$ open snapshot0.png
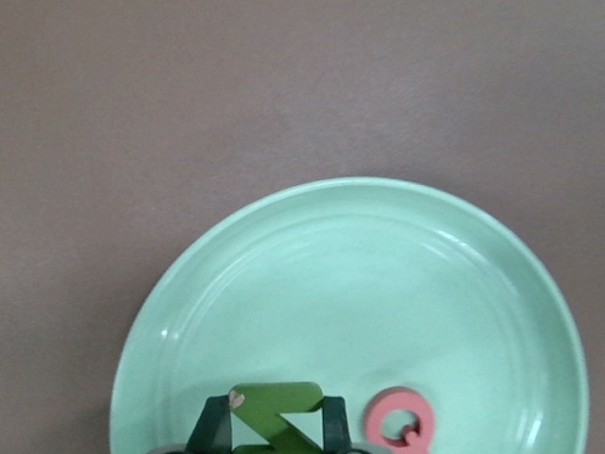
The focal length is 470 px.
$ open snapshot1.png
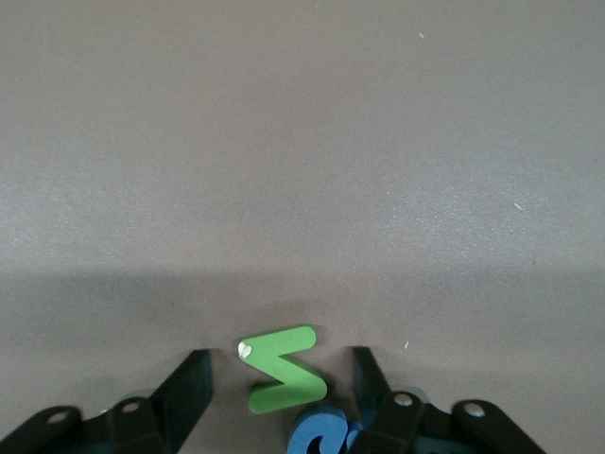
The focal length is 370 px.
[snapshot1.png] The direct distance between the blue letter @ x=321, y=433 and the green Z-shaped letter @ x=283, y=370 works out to 28 millimetres.
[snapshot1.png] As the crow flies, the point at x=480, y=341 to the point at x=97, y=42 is 215 millimetres.
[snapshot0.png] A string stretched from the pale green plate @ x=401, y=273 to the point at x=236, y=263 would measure 74 millimetres.
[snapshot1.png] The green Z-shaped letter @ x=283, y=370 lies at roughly 145 millimetres from the camera.
